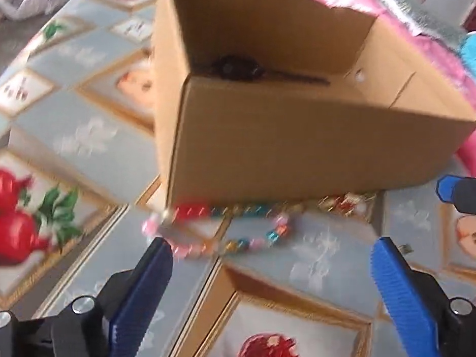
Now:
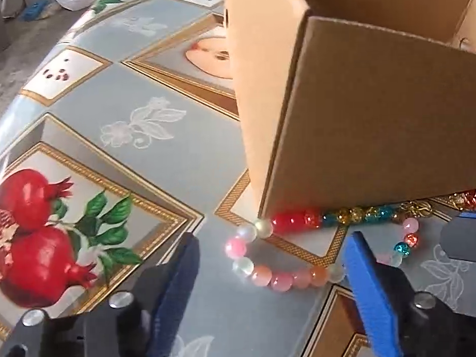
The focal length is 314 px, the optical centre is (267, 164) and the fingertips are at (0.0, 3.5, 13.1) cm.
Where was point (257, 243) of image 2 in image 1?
[164, 225]
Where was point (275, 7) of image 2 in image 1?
[174, 64]
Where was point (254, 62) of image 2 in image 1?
[164, 100]
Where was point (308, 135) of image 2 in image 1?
[195, 158]
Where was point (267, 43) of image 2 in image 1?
[171, 93]
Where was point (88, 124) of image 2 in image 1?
[44, 136]
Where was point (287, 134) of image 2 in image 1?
[178, 157]
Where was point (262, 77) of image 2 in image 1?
[166, 113]
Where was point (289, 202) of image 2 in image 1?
[189, 198]
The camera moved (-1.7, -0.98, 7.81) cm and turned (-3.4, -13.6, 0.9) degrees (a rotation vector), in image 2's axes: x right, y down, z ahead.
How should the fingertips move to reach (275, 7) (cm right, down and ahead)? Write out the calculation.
Same point in image 1: (174, 64)
Lens distortion: too large to triangulate
Depth by eye: about 11.1 cm
Right of the camera: about 0.3 cm
Down from the camera: about -6.1 cm
Offset = (right, down, depth) - fingertips = (0.3, -6.1, 11.1) - (0.0, 3.5, 13.1) = (0.3, -9.6, -2.0) cm
Between the fingers? no
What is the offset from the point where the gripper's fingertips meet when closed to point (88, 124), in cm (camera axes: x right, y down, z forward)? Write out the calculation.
Same point in image 1: (44, 136)
Lens distortion: too large to triangulate
Depth by eye: about 20.2 cm
Right of the camera: about -13.1 cm
Down from the camera: about -3.0 cm
Offset = (right, down, depth) - fingertips = (-13.1, -3.0, 20.2) - (0.0, 3.5, 13.1) = (-13.1, -6.5, 7.1) cm
Between the fingers? no
